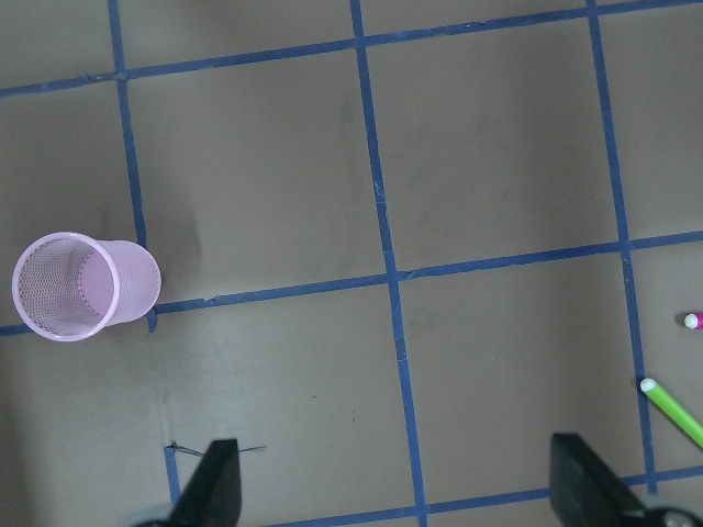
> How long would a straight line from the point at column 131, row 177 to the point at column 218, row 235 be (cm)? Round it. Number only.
11
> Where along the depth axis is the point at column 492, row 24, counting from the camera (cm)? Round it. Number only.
51
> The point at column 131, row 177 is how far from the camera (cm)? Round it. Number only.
51
